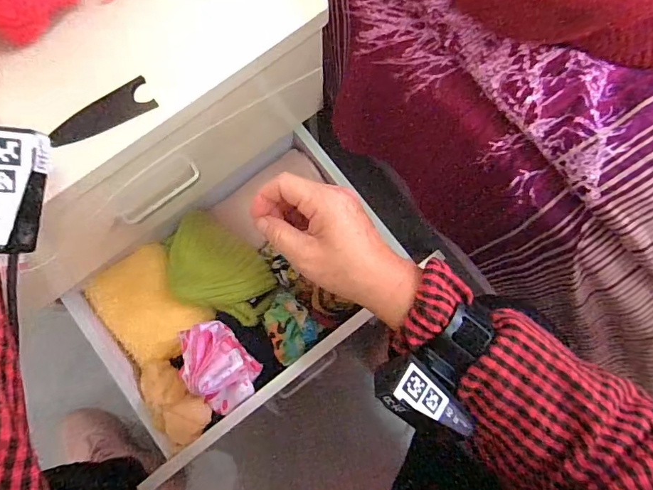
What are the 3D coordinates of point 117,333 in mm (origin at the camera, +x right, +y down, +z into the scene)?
(-292, 124, 618)

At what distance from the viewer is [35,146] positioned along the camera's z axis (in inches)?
9.60

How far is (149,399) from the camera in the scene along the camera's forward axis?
572 millimetres

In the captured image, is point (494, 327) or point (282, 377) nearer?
point (494, 327)

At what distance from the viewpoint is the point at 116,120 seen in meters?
0.39

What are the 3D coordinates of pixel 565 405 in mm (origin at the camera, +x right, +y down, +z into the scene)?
(156, 105, 293)

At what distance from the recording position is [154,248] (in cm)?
64.5

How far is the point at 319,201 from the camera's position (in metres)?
0.30

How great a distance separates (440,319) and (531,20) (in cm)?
22.2

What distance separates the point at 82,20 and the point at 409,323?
0.40 metres

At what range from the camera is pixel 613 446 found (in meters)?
0.29

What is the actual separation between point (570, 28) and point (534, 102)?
0.06 m

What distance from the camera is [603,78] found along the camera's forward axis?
0.36 metres

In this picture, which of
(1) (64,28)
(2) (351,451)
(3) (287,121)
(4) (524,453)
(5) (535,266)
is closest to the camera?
(4) (524,453)

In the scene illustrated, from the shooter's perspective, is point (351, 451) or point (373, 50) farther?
point (351, 451)

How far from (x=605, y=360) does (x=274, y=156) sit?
0.50m

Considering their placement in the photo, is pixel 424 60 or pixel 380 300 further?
pixel 424 60

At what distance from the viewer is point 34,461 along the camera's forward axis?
22.9cm

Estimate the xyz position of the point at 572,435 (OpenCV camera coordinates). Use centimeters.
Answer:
(15.9, 12.3, 28.9)

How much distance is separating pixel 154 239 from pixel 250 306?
0.17m

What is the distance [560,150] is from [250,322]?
1.443 ft

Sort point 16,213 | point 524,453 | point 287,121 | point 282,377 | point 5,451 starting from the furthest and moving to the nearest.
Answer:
point 287,121 → point 282,377 → point 524,453 → point 16,213 → point 5,451

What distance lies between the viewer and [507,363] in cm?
29.5
